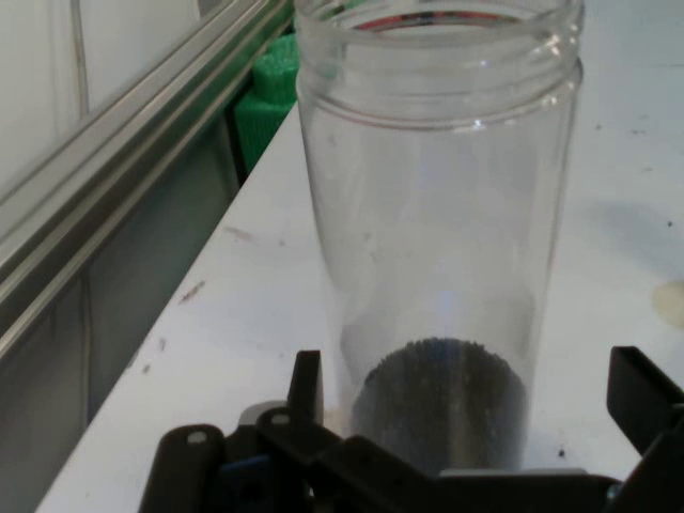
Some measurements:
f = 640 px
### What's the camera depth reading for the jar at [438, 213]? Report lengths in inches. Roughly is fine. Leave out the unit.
6

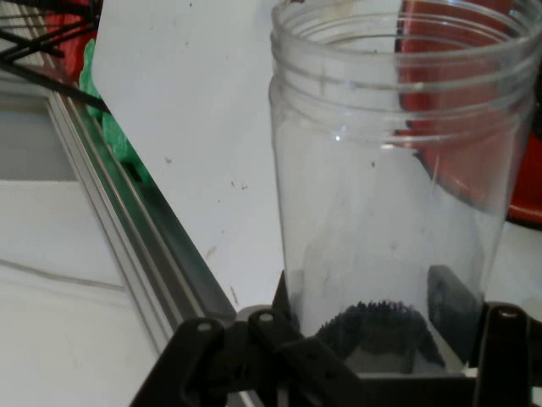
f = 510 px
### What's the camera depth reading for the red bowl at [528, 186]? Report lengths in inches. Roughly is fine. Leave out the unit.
8

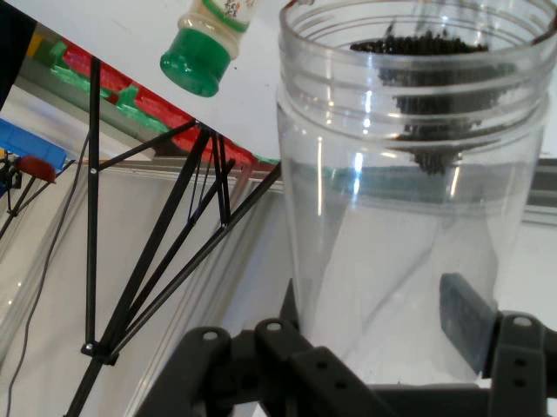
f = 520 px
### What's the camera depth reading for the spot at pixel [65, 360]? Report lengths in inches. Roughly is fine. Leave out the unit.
72

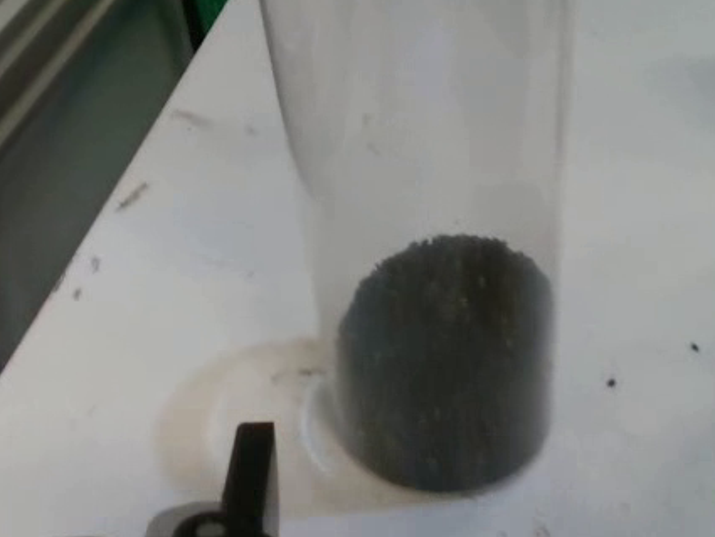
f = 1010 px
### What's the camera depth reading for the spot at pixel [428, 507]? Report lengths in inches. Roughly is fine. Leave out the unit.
11

